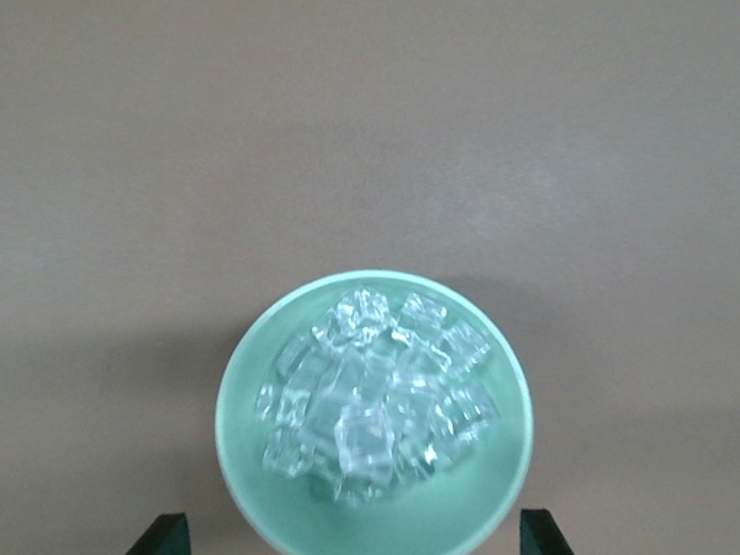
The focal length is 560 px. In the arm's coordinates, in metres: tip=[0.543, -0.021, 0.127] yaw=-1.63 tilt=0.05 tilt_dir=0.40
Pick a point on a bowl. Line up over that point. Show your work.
Bowl: pixel (360, 542)
Spot straight below the gripper: (372, 430)
Error right in the picture ≈ -0.005 m
Error up in the picture ≈ -0.050 m
Picture right, in the arm's axes = (cos(yaw), sin(yaw)) = (cos(-1.63), sin(-1.63)) = (-0.059, -0.998)
Picture up, in the arm's axes = (-sin(yaw), cos(yaw)) = (0.998, -0.059)
Move = error right × picture right + error up × picture up = -0.005 × (-0.059, -0.998) + (-0.050) × (0.998, -0.059) = (-0.050, 0.008) m
Target = tip + move = (0.543, -0.021) + (-0.050, 0.008) = (0.493, -0.013) m
Distance to move = √((-0.050)² + 0.008²) = 0.051 m
Lined up to begin with (within 0.02 m)? 0.051 ≥ 0.02, so no
